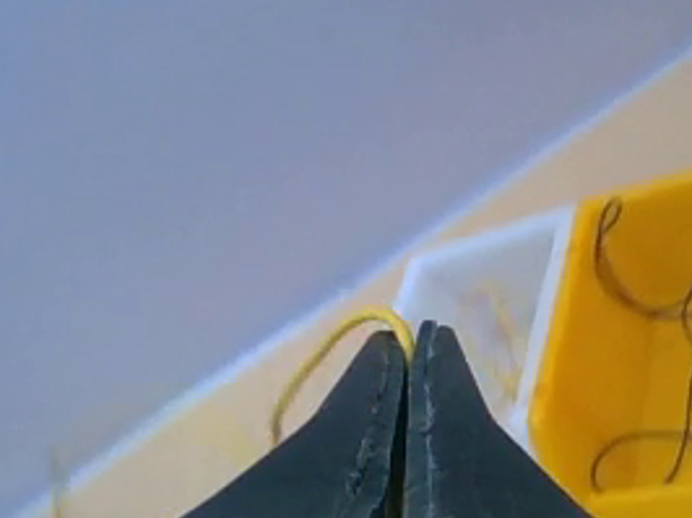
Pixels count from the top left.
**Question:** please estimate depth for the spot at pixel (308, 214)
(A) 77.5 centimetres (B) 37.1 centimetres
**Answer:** A

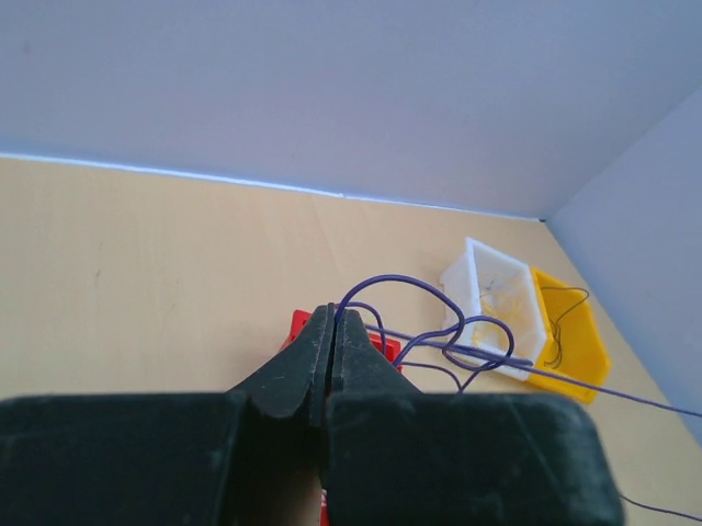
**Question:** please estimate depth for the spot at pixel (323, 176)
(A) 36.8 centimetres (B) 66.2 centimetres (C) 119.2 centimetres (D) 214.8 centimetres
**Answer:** B

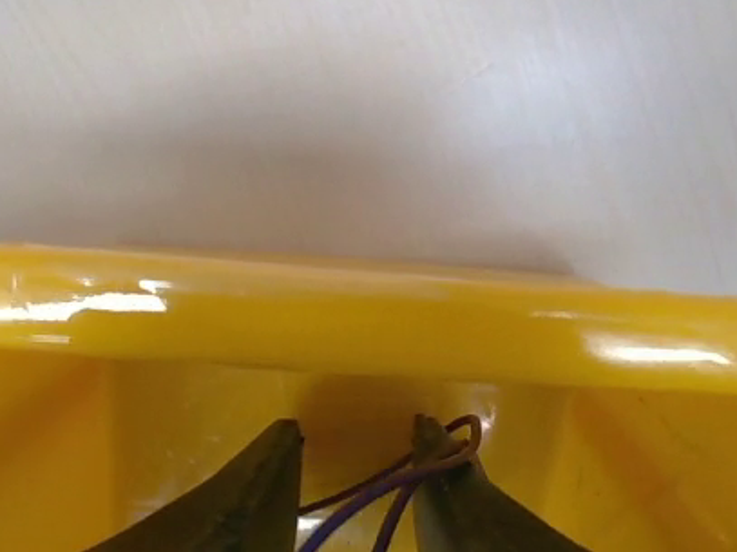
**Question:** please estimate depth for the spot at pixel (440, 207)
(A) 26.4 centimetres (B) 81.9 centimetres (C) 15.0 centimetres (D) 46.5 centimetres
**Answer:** C

